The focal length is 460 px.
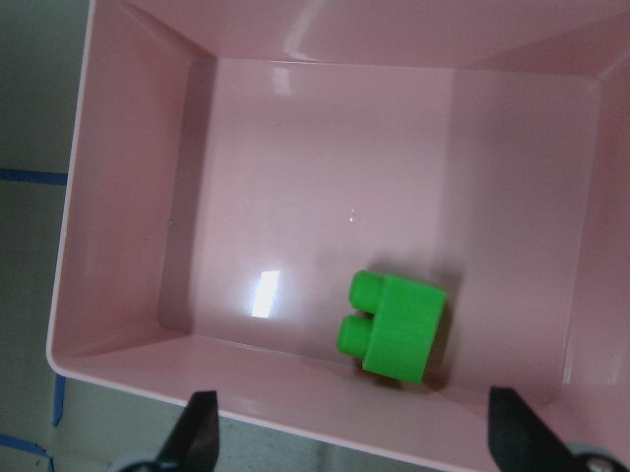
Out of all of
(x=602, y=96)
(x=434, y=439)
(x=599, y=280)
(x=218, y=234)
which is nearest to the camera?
(x=434, y=439)

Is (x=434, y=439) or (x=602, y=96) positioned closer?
(x=434, y=439)

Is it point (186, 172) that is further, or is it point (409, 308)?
point (186, 172)

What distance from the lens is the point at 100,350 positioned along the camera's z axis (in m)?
0.307

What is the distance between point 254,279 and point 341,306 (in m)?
0.070

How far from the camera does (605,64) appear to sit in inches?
11.07

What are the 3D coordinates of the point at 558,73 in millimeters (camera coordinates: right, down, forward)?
(158, -107, 299)

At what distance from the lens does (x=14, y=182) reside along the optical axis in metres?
0.413

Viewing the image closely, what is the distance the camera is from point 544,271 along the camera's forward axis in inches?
12.07

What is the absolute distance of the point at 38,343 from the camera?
406mm

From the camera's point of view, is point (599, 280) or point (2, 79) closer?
point (599, 280)

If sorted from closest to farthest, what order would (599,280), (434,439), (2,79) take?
(434,439), (599,280), (2,79)

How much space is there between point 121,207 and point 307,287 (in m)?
0.144

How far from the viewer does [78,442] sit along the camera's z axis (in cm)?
39.6

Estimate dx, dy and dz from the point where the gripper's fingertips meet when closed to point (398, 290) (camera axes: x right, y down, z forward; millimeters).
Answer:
(40, -22, 135)

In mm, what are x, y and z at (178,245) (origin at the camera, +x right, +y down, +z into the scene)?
(-111, 7, 369)

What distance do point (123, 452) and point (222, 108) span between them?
29.8cm

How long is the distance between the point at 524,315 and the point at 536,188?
86mm

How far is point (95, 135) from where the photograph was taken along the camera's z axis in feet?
0.948

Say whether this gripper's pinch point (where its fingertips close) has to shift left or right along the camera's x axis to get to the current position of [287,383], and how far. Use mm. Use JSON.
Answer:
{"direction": "left", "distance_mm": 31}

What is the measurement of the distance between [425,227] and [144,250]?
21.0 cm

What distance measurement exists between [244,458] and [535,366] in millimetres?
227

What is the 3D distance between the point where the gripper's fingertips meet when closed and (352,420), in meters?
0.108

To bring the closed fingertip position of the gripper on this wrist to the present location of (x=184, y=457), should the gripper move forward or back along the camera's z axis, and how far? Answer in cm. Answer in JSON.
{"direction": "back", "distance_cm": 4.9}

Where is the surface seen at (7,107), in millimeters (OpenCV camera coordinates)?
(-283, -117, 415)

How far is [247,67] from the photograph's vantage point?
355 millimetres

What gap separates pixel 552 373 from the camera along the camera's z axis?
305mm
